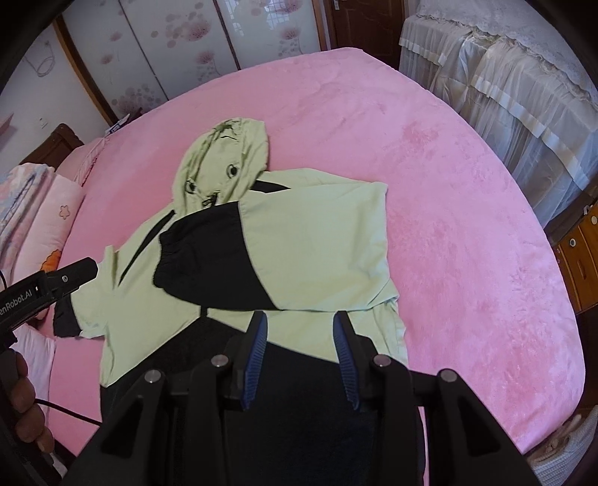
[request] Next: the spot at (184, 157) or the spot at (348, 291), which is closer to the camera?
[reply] Closer: the spot at (348, 291)
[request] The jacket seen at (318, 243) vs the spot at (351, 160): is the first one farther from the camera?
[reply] no
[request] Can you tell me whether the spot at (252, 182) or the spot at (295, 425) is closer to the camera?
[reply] The spot at (295, 425).
